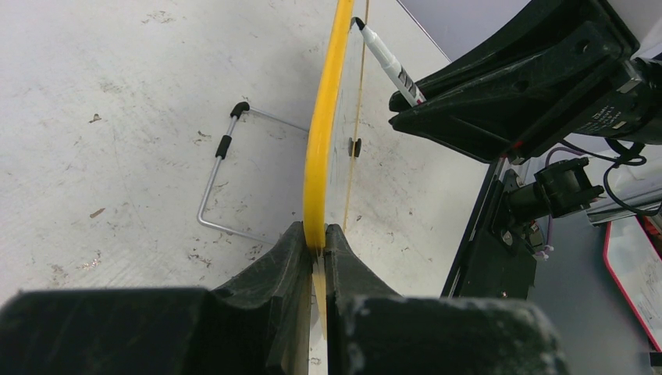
pixel (42, 140) distance to camera (centimetres)	28.0
pixel (48, 33) camera depth (centimetres)	31.5
depth reading for pixel (520, 208) (centimetres)	59.5
measured depth of pixel (101, 81) (centimetres)	32.4
pixel (181, 205) depth estimate (centimetres)	31.9
distance pixel (181, 205) to pixel (317, 169) (centimetres)	26.2
pixel (492, 200) distance from lens (centimetres)	59.7
